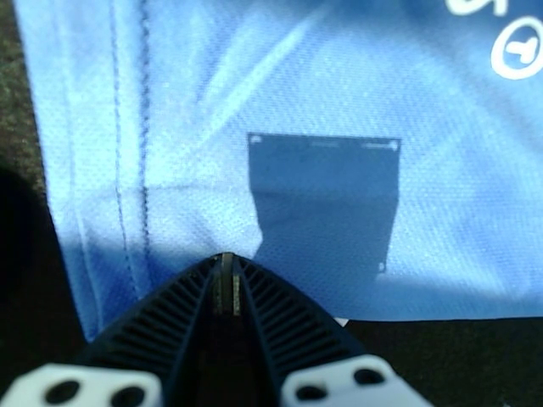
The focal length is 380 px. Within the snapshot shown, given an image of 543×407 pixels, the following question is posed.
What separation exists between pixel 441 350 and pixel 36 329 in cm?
15.2

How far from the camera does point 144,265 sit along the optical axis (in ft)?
0.406

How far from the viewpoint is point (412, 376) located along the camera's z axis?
0.507ft

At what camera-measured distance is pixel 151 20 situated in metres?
0.104

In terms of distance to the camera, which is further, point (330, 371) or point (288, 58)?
point (288, 58)

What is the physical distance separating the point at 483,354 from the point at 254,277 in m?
0.104

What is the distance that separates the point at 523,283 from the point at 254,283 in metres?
0.095

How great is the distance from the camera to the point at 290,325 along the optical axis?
0.090 metres

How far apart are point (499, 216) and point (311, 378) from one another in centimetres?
9.4

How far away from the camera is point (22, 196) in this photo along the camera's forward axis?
0.403ft

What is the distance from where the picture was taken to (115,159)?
11.3 centimetres

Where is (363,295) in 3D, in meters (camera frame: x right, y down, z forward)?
(0.034, 0.033, 0.130)

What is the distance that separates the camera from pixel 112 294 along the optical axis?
0.411ft

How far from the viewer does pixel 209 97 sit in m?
0.114

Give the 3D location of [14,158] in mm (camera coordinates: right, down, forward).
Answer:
(-76, -12, 118)

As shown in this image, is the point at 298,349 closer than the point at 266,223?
Yes

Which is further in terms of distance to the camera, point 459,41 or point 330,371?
point 459,41

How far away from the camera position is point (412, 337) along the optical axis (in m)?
0.146

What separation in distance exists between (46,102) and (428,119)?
11.5cm

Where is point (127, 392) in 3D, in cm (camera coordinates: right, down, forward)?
(-2.4, 3.5, 7.1)

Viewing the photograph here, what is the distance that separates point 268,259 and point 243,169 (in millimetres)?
31
